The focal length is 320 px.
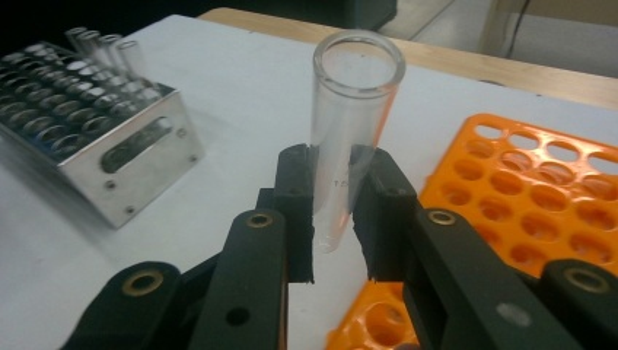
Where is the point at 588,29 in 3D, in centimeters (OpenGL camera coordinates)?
(136.0, 70.5, -153.5)

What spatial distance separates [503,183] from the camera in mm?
193

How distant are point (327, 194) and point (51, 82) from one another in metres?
0.322

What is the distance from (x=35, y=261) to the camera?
24.4cm

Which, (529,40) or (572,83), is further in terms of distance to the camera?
(529,40)

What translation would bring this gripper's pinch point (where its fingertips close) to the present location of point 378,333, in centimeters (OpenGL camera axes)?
(2.2, -6.5, -2.9)

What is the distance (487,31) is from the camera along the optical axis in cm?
136.5

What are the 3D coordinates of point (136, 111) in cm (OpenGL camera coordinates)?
(-13.2, 4.8, -24.1)

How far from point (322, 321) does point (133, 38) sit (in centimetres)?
55.7

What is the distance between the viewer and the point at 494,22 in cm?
131.9

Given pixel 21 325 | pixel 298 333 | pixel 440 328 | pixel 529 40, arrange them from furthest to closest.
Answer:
pixel 529 40 > pixel 21 325 > pixel 298 333 > pixel 440 328

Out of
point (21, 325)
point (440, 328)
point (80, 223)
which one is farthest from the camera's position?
point (80, 223)

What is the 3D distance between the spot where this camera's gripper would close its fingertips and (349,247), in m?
0.124

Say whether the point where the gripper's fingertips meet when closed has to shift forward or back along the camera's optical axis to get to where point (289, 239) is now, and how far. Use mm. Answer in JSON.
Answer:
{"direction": "back", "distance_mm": 33}

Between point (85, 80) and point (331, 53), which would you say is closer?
point (331, 53)

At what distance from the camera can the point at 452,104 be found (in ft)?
1.064

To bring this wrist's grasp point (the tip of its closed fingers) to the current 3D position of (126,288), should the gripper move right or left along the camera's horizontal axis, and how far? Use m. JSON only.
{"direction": "left", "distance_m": 0.042}

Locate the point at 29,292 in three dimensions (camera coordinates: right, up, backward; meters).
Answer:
(-0.201, -0.085, -0.227)

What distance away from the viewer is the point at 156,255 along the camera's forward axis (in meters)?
0.237

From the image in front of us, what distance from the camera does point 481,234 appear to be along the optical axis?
16.9 centimetres

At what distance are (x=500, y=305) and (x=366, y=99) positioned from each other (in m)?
0.042

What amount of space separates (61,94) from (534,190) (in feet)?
1.188

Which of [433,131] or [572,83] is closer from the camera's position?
[433,131]

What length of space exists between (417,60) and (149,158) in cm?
35.7

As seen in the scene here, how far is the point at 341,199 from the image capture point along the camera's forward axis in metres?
0.088

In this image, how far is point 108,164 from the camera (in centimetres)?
23.6

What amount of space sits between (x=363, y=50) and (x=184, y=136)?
0.244 metres
